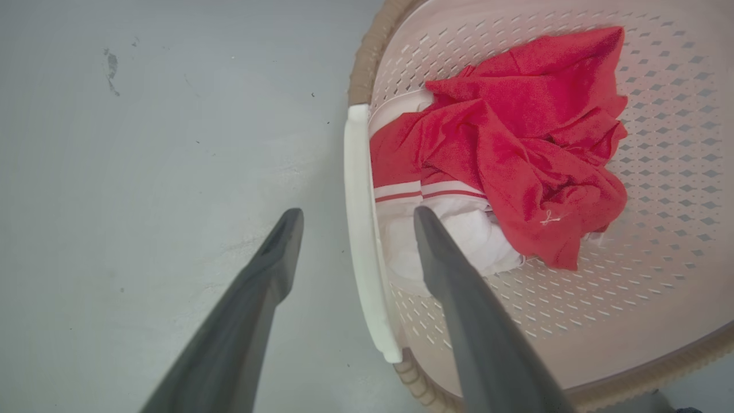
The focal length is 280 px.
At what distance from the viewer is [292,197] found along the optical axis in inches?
11.75

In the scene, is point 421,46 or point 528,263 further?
point 528,263

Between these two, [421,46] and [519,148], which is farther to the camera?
[519,148]

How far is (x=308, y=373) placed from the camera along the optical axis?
312mm

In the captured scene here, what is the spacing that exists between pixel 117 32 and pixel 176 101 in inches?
3.68

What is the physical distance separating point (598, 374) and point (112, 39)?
505 millimetres

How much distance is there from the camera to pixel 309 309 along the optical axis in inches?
11.97

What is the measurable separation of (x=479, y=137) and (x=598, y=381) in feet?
0.61

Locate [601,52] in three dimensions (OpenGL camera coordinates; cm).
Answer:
(19.5, 12.0, -22.0)

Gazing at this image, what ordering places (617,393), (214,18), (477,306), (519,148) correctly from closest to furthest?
1. (477,306)
2. (617,393)
3. (519,148)
4. (214,18)

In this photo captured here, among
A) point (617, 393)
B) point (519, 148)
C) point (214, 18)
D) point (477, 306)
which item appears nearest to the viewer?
point (477, 306)

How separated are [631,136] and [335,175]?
0.30 m

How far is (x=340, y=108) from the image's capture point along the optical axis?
0.29m

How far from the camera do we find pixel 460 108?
0.798 feet

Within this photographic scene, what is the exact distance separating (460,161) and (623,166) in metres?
0.19

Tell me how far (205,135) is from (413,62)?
0.22 meters

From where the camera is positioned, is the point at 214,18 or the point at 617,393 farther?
the point at 214,18

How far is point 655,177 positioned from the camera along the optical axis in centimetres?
25.7

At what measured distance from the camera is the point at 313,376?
0.31 metres

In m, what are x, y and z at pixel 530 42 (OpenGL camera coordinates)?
(0.132, 0.124, -0.217)

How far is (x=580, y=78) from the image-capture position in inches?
9.25

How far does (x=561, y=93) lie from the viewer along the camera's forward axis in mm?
241

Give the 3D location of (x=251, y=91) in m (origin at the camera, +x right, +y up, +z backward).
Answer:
(-0.118, 0.111, -0.289)
